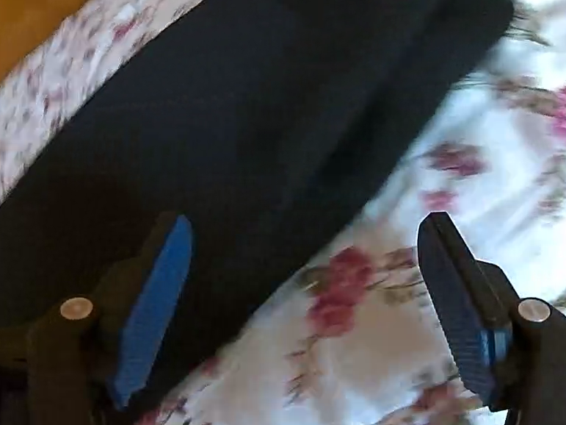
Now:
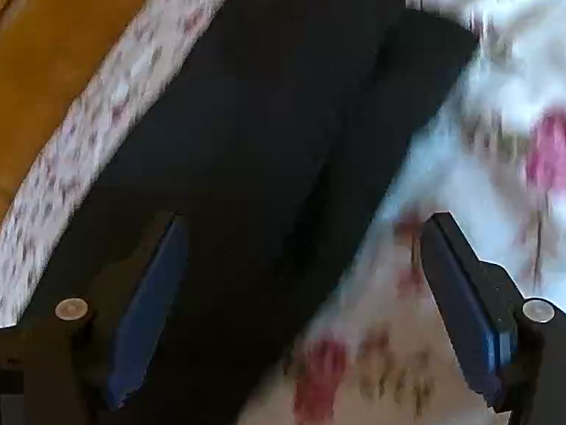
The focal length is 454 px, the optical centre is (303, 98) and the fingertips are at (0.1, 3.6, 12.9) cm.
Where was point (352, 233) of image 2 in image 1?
[386, 158]
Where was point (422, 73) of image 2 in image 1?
[465, 33]
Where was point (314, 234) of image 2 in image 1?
[350, 157]
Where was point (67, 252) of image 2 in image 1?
[46, 162]
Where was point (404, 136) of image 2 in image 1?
[443, 84]
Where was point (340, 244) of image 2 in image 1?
[373, 167]
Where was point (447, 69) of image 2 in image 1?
[488, 33]
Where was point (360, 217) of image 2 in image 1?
[395, 145]
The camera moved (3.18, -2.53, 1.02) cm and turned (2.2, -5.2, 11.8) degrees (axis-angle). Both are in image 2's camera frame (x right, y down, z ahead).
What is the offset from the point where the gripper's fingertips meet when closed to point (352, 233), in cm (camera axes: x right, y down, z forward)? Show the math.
Match in image 1: (386, 158)
Lens distortion: small
With the camera's turn undone = (386, 158) rotated by (-2.2, 5.2, -11.8) degrees = (442, 154)
Shift in x = 442 - 352 = 90 px
Pixels from centre = 442 - 303 = 139 px
Depth = (focal length * move right - pixels from centre * move ahead) / shift = (454 * 3.18 - 139 * 1.02) / 90 = (1443.72 - 141.78) / 90 = 1301.94 / 90 = 14.5 cm
Right of the camera = (x - centre x) * depth / focal length = (352 - 303) * 14.5 / 454 = 1.6 cm
Down from the camera = (y - centre y) * depth / focal length = (233 - 98) * 14.5 / 454 = 4.3 cm
Offset = (right, down, depth) - fingertips = (1.6, 4.3, 14.5) - (0.1, 3.6, 12.9) = (1.5, 0.7, 1.6) cm
Would closing now pinch that exact spot? maybe
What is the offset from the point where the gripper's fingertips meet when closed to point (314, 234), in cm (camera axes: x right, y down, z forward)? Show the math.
Match in image 1: (350, 157)
Lens distortion: small
With the camera's turn undone = (350, 157) rotated by (-2.2, 5.2, -11.8) degrees = (405, 160)
Shift in x = 405 - 314 = 91 px
Pixels from centre = 405 - 303 = 102 px
Depth = (focal length * move right - pixels from centre * move ahead) / shift = (454 * 3.18 - 102 * 1.02) / 91 = (1443.72 - 104.04) / 91 = 1339.68 / 91 = 14.7 cm
Right of the camera = (x - centre x) * depth / focal length = (314 - 303) * 14.7 / 454 = 0.4 cm
Down from the camera = (y - centre y) * depth / focal length = (234 - 98) * 14.7 / 454 = 4.4 cm
Offset = (right, down, depth) - fingertips = (0.4, 4.4, 14.7) - (0.1, 3.6, 12.9) = (0.3, 0.8, 1.8) cm
Would closing now pinch that exact spot? maybe
